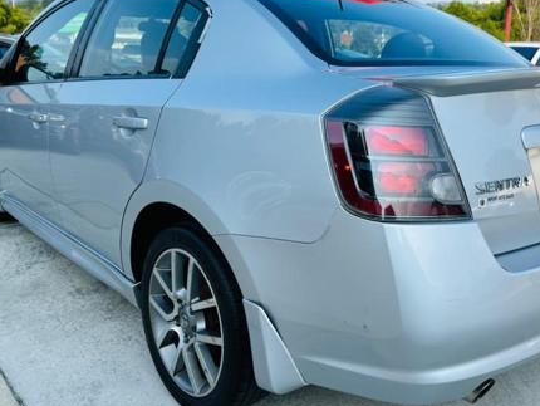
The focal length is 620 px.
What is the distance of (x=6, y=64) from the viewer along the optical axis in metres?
3.82

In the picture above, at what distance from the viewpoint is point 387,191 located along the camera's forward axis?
1572mm

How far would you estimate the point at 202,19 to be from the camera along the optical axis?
2244mm

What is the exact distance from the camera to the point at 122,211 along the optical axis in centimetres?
250

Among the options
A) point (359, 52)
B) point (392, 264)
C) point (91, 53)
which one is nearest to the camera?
point (392, 264)

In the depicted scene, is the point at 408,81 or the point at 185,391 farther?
the point at 185,391

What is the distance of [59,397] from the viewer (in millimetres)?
2472

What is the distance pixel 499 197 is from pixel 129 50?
165cm

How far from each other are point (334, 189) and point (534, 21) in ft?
106

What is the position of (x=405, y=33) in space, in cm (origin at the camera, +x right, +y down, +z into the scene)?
(53, -66, 238)

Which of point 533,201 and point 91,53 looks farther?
point 91,53

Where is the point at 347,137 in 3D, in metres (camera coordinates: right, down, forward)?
(0.20, -0.17, 1.61)

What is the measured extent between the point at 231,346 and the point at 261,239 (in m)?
0.42

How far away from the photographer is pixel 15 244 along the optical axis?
13.8ft

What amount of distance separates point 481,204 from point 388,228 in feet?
0.94

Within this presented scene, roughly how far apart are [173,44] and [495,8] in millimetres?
54778

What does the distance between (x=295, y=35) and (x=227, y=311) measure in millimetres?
900

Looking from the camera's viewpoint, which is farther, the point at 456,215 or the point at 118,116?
the point at 118,116

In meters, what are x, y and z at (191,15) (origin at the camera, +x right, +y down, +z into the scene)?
(-0.29, -0.69, 2.31)

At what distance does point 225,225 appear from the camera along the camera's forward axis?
1909 millimetres

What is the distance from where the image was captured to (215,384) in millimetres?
2168

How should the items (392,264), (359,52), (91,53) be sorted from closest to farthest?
(392,264)
(359,52)
(91,53)

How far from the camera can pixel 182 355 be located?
7.63ft
